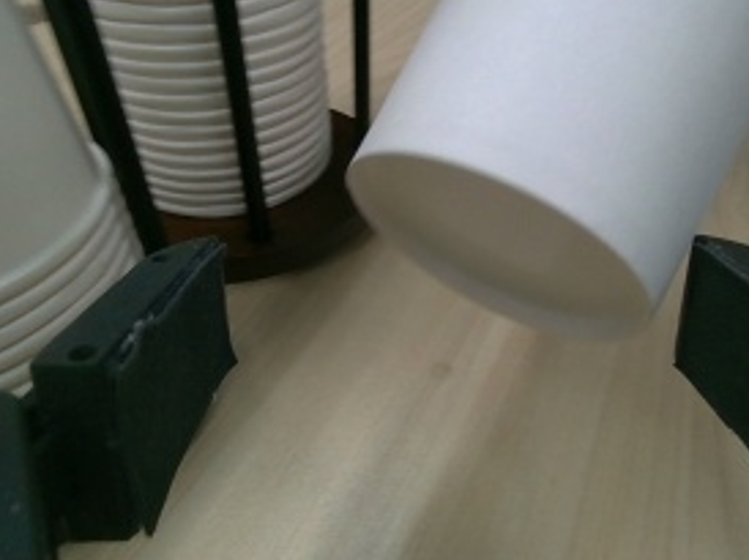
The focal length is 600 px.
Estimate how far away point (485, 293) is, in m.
0.110
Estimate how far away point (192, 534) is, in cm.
12.9
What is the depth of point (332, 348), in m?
0.170
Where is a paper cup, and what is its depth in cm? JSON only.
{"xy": [548, 151], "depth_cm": 7.8}
